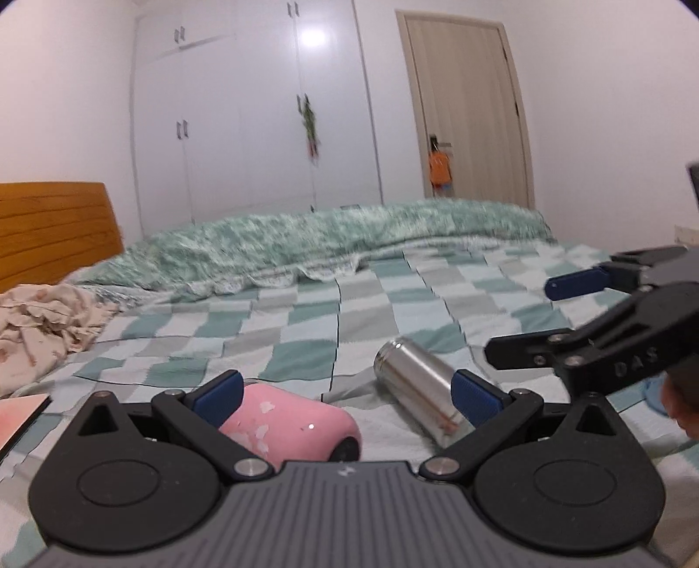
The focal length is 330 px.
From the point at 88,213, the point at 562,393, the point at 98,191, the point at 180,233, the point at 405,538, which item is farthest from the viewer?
the point at 98,191

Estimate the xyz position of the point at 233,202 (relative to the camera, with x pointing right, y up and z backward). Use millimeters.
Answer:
(-785, 587, -2056)

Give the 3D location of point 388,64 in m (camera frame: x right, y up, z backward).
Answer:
(0.268, 1.590, -1.896)

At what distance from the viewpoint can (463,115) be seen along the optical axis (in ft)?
6.662

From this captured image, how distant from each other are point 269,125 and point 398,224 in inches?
57.44

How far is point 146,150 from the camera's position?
189.2 centimetres

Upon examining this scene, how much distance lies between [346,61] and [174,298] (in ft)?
6.515

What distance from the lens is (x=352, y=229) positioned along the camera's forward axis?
102.7 centimetres

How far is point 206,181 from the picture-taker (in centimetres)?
200.4

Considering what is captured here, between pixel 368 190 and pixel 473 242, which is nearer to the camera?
pixel 473 242

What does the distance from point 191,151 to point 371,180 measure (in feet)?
4.197

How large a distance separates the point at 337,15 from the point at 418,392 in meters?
2.563

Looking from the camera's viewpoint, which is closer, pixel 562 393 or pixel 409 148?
pixel 562 393

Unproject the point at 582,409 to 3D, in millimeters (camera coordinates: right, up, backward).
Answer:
(69, -35, -74)

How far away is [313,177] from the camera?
81.24 inches

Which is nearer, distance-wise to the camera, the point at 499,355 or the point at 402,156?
the point at 499,355

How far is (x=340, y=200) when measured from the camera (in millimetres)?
2118

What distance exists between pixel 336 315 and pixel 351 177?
1679 millimetres

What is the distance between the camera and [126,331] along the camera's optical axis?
2.055 ft

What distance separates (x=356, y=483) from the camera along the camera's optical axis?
5.8cm

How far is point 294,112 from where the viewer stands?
193.9 centimetres

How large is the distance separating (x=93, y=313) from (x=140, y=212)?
5.382ft

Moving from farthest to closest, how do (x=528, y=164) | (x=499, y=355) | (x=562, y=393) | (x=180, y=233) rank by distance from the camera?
1. (x=528, y=164)
2. (x=180, y=233)
3. (x=562, y=393)
4. (x=499, y=355)
